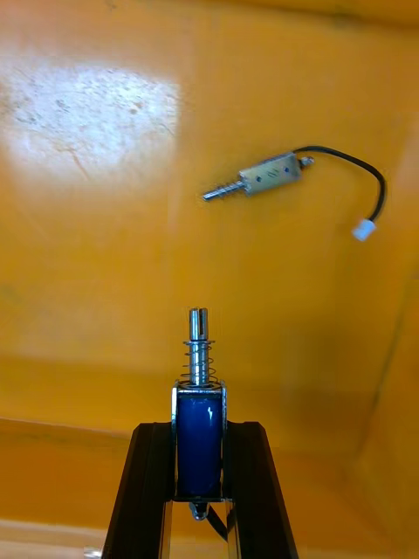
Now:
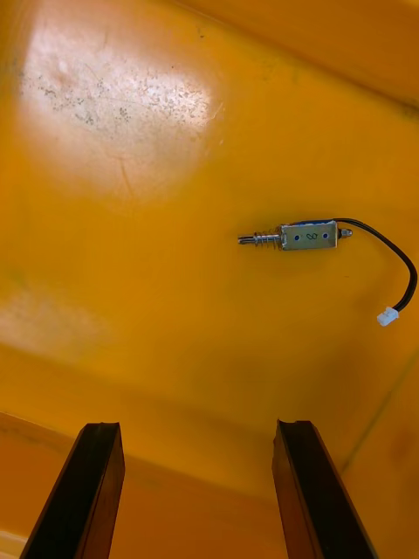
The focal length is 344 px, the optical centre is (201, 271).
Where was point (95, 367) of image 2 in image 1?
[104, 359]
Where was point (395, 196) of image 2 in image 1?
[349, 111]
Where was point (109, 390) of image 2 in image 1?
[123, 378]
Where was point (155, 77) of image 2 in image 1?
[82, 61]
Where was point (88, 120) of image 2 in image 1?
[31, 121]
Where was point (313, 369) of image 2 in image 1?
[316, 309]
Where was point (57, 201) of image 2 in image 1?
[24, 207]
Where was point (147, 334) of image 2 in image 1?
[144, 314]
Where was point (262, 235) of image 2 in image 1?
[225, 187]
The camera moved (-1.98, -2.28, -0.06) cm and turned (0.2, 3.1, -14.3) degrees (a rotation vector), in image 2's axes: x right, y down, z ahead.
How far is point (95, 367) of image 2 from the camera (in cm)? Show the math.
Match in image 1: (104, 359)
Lens distortion: small
Without the rotation = (104, 359) rotated by (-0.2, -3.1, 14.3) degrees = (64, 332)
Parallax in y = 332 − 367 = -35 px
Pixels from centre = 332 − 271 = 61 px
Depth = (focal length × move down − pixels from centre × move ahead) ÷ parallax = (344 × (-2.28) − 61 × (-0.06)) ÷ (-35) = (-784.32 − (-3.66)) ÷ (-35) = -780.66 ÷ (-35) = 22.3 cm
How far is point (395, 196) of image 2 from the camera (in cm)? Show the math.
Match in image 1: (349, 111)
Lens distortion: small
Without the rotation = (349, 111) rotated by (-0.2, -3.1, 14.3) degrees = (361, 154)
Parallax in y = 154 − 196 = -42 px
Pixels from centre = 154 − 271 = -117 px
Depth = (focal length × move down − pixels from centre × move ahead) ÷ parallax = (344 × (-2.28) − (-117) × (-0.06)) ÷ (-42) = (-784.32 − 7.02) ÷ (-42) = -791.34 ÷ (-42) = 18.8 cm
